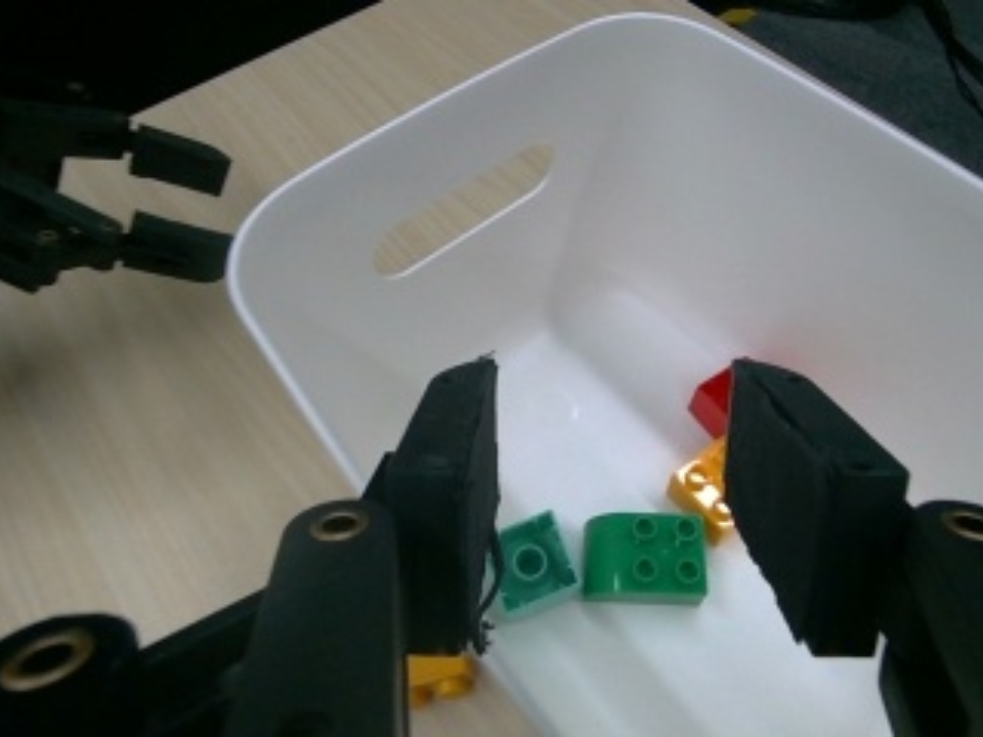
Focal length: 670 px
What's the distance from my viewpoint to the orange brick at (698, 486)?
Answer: Roughly 27.2 centimetres
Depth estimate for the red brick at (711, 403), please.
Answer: Roughly 29.1 centimetres
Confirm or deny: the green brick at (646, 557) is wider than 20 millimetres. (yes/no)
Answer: Yes
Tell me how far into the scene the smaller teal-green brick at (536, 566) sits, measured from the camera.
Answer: Roughly 26.0 centimetres
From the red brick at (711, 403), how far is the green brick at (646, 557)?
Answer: Roughly 7.5 centimetres
